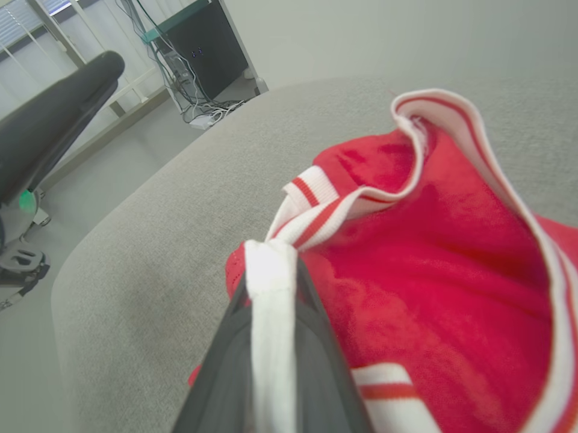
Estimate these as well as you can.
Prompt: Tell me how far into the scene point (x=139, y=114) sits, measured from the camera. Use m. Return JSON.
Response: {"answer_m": 2.57}

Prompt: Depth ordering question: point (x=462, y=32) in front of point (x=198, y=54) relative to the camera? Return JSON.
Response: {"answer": true}

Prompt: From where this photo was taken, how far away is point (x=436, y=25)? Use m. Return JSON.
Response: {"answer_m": 0.60}

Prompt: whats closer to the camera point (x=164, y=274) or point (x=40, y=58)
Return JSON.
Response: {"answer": "point (x=164, y=274)"}

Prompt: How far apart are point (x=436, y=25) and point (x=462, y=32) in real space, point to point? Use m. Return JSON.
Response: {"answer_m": 0.05}

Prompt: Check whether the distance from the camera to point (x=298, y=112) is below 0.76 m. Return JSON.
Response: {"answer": true}

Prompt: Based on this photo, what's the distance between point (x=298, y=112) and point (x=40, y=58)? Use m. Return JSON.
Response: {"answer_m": 2.75}

